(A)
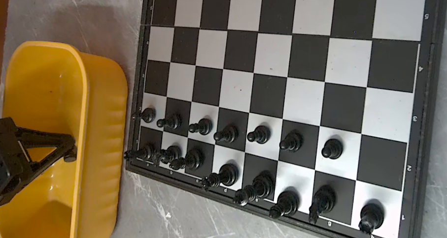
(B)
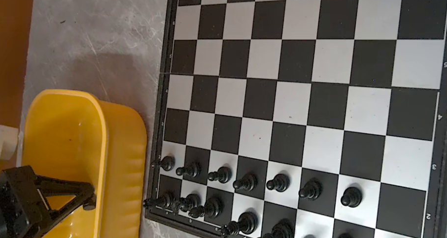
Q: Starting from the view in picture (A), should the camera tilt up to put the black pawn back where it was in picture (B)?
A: yes
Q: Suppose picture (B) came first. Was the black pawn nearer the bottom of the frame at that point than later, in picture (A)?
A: yes
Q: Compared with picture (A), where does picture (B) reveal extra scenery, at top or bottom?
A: top
